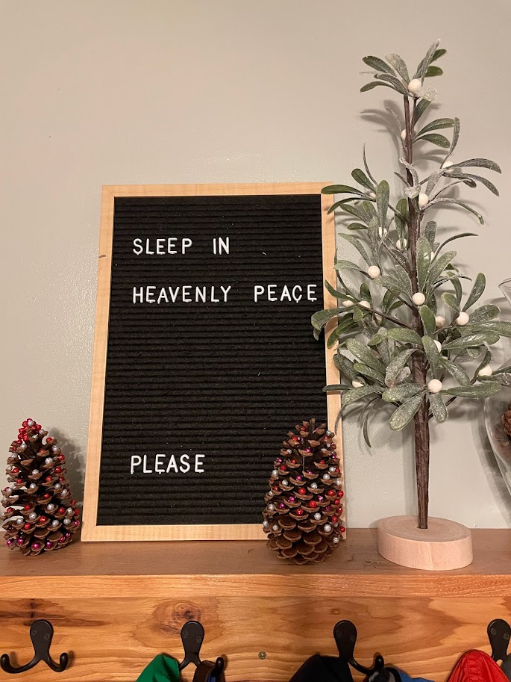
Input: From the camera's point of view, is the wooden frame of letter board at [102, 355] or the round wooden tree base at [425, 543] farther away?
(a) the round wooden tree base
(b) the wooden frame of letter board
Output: b
